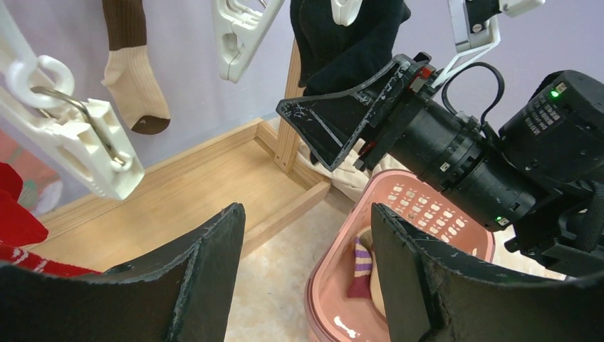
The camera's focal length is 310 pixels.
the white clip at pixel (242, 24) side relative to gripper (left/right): left
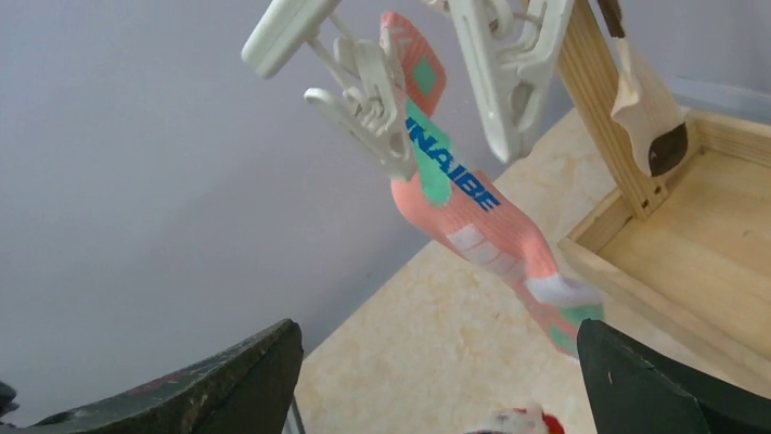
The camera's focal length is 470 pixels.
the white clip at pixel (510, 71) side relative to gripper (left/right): right
